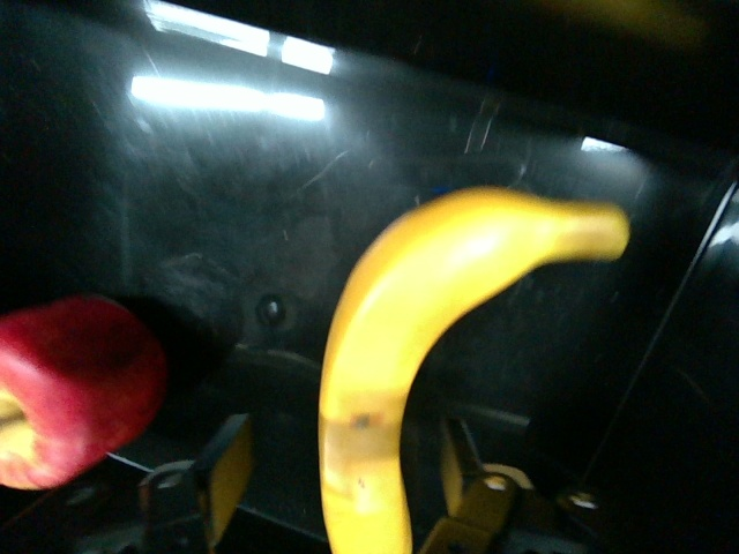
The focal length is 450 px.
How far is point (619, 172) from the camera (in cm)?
15.8
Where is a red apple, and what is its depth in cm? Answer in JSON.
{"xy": [71, 392], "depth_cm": 15.3}
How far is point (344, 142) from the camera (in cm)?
17.4
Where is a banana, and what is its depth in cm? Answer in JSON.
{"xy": [393, 335], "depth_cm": 14.7}
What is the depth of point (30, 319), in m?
0.164
